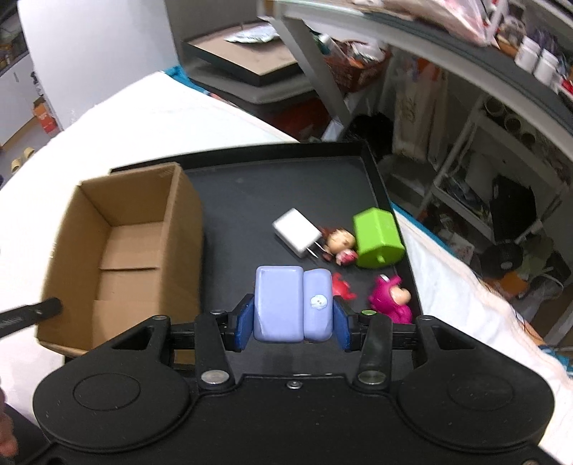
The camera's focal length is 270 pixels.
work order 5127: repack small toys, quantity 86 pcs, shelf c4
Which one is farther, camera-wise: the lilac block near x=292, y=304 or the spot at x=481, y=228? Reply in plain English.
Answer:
The spot at x=481, y=228, it's more distant.
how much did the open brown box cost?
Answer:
i can't tell what the box cost from a photo.
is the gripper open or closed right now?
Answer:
closed around something
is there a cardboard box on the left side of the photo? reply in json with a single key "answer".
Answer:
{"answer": "yes"}
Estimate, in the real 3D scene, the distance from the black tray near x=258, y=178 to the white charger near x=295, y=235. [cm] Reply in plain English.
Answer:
roughly 11.0 centimetres
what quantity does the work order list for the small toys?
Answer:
the work order lists 86 pcs.
